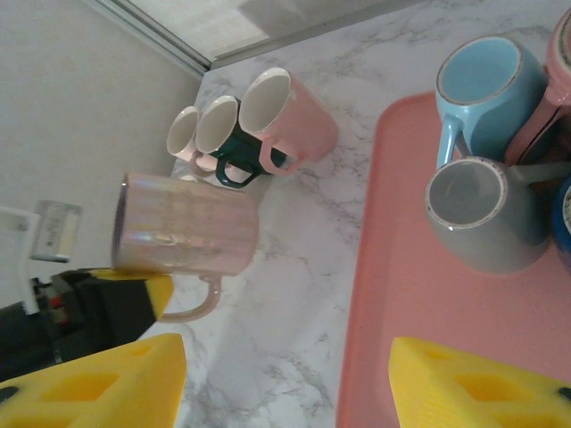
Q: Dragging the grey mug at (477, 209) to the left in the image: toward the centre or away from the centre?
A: toward the centre
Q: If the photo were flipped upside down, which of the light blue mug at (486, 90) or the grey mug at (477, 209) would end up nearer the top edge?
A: the grey mug
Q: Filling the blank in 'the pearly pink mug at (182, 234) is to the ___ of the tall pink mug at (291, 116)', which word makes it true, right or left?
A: left
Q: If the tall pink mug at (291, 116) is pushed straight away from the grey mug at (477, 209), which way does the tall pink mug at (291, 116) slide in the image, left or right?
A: left
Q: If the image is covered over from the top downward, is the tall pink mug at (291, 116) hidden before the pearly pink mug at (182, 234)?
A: yes
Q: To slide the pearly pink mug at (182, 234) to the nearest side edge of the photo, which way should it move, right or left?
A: left
